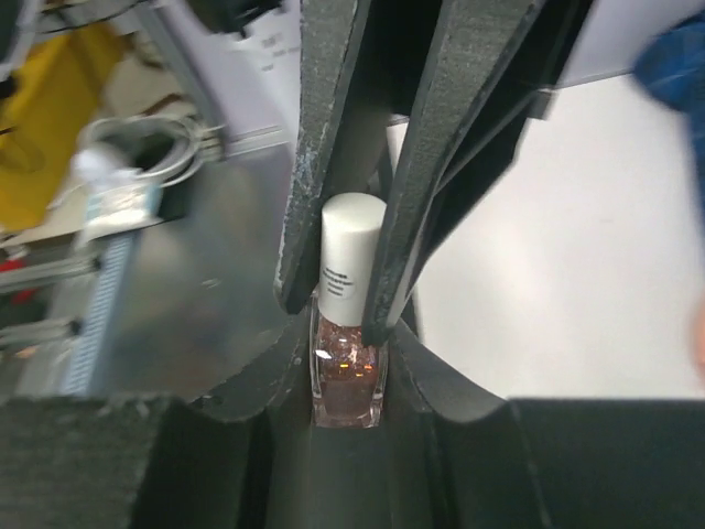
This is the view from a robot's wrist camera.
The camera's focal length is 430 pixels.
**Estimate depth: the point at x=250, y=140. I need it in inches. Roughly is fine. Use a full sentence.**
Looking through the camera, the point at x=250, y=140 is about 34 inches away.

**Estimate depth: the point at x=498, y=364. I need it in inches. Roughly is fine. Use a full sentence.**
Looking through the camera, the point at x=498, y=364 is about 20 inches away.

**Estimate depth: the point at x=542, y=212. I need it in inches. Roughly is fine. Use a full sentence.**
Looking through the camera, the point at x=542, y=212 is about 24 inches away.

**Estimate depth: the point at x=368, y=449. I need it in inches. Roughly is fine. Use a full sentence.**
Looking through the camera, the point at x=368, y=449 is about 19 inches away.

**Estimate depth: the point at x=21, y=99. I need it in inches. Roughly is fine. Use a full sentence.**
Looking through the camera, the point at x=21, y=99 is about 88 inches away.

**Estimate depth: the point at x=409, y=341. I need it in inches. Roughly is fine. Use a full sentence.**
Looking through the camera, the point at x=409, y=341 is about 4 inches away.

